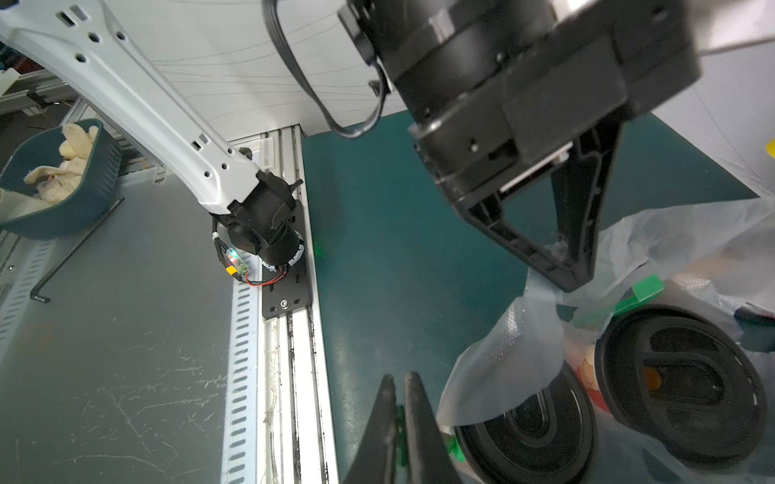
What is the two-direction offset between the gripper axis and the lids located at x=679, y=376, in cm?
18.3 cm to the right, then 6.6 cm down

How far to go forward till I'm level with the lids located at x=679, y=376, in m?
About 0.058 m

